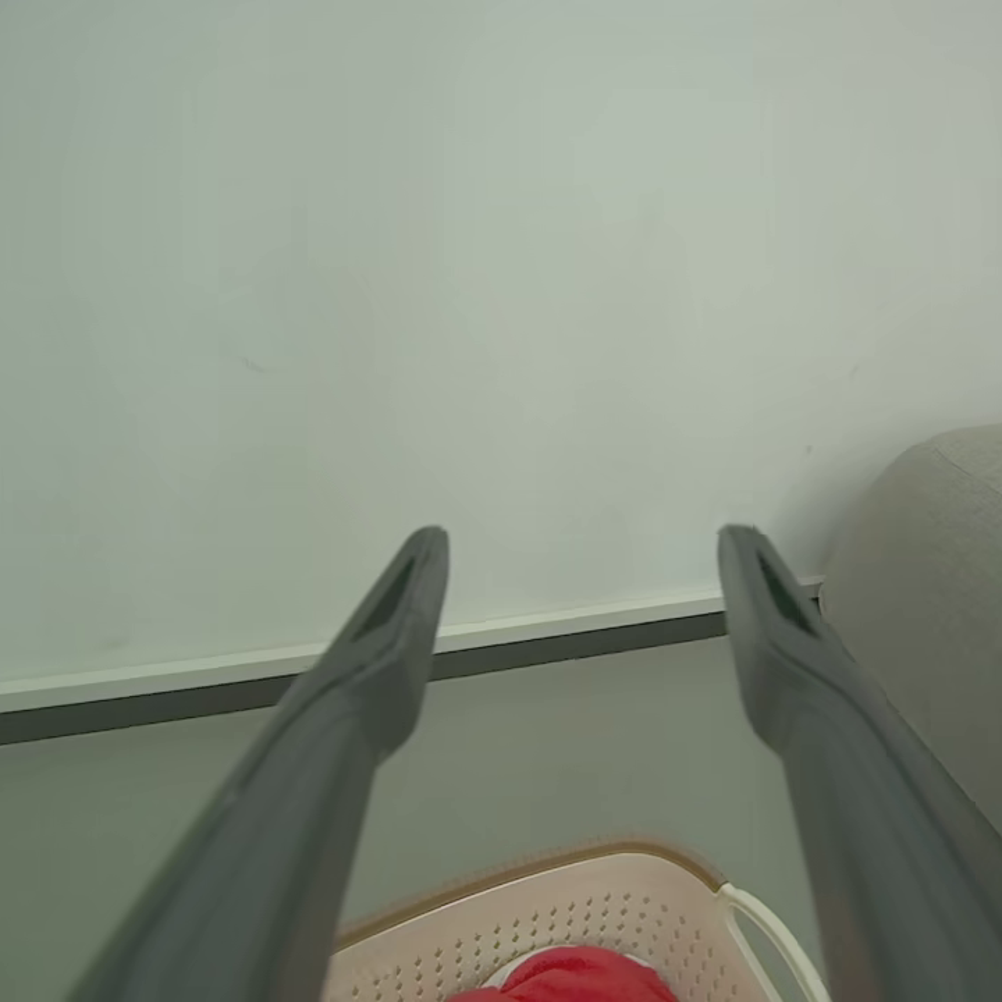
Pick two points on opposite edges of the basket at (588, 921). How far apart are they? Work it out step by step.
Physical size ≈ 22.9 cm
Edges: (368, 921), (781, 921)
Size in pixels = 781 - 368 = 413 px
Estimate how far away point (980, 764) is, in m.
0.51
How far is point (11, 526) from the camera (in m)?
0.47
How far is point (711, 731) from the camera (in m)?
0.68
